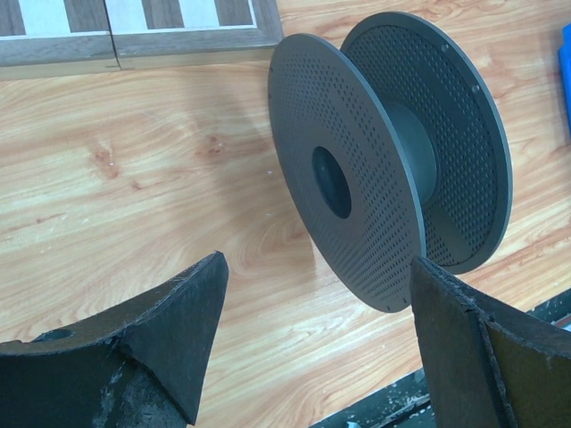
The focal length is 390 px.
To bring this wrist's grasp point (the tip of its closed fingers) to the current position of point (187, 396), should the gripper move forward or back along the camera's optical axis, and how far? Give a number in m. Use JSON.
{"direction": "back", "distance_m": 0.039}

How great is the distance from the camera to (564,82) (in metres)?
0.453

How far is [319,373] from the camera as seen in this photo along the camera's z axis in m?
0.358

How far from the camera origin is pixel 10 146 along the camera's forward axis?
12.69 inches

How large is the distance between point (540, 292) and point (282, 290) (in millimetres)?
309

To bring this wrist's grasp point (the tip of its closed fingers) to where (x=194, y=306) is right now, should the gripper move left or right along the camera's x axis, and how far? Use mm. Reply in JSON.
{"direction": "left", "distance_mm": 38}

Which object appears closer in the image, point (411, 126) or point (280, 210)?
point (411, 126)

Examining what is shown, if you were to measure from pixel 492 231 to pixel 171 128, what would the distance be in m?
0.272

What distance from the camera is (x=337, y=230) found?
274 millimetres

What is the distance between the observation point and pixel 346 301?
37.1 cm

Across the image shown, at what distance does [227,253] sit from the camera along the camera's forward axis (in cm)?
35.1

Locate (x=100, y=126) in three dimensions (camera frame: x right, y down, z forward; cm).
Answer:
(-15.5, -7.4, 33.8)

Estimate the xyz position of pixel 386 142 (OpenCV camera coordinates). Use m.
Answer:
(0.049, -0.035, 0.183)

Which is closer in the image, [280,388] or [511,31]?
[280,388]

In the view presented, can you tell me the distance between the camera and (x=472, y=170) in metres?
0.221

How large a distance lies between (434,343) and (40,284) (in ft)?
1.025

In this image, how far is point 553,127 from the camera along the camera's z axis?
0.453 meters

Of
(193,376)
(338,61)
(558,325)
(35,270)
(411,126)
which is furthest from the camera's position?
(558,325)

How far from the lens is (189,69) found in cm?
35.9

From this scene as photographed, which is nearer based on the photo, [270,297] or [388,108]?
[388,108]

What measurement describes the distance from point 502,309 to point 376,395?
0.329m

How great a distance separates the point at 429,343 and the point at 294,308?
247mm

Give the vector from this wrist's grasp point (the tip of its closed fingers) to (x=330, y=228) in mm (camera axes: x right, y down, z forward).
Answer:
(22, -8, 135)

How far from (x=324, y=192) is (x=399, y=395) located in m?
0.242

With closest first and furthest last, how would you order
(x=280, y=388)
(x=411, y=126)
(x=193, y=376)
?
(x=193, y=376) → (x=411, y=126) → (x=280, y=388)

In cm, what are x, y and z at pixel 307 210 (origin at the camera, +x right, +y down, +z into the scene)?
(1.9, -0.3, 32.0)

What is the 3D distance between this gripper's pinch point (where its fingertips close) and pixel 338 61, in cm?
10.9
